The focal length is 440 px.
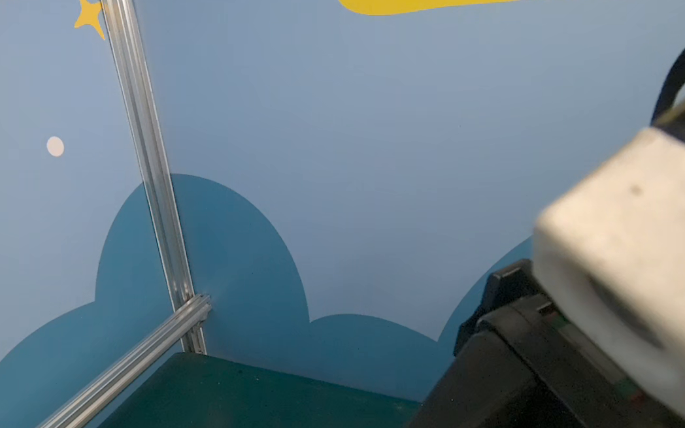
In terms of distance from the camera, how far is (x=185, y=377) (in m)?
0.702

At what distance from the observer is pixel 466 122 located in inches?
22.35

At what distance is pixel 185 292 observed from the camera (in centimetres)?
75.3

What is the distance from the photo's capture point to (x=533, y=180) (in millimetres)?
564

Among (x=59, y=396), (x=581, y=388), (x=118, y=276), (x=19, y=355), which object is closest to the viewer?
(x=581, y=388)

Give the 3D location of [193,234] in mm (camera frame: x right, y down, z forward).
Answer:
(-257, 36, 724)

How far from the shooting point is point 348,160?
617 mm

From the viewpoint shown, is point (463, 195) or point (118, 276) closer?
point (463, 195)

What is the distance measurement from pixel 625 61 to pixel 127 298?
693 millimetres

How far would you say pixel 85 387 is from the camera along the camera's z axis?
581 mm

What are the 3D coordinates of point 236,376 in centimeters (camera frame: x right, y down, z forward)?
(-18.3, 26.1, 70.7)

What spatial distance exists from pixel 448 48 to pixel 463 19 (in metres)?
0.028

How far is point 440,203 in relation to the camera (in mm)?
598

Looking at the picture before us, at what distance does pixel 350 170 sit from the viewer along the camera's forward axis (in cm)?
62.0

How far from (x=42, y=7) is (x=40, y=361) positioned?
41.7 cm

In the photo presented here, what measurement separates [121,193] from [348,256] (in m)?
0.358

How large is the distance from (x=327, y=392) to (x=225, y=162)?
1.220ft

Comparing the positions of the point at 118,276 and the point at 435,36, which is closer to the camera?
the point at 435,36

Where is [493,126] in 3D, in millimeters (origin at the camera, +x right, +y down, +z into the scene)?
(169, -88, 562)

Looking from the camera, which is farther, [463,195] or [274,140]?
[274,140]

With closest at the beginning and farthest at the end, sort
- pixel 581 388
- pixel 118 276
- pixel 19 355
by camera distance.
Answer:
pixel 581 388 → pixel 19 355 → pixel 118 276

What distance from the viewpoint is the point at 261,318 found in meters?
0.729

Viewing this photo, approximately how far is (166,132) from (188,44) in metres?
0.127
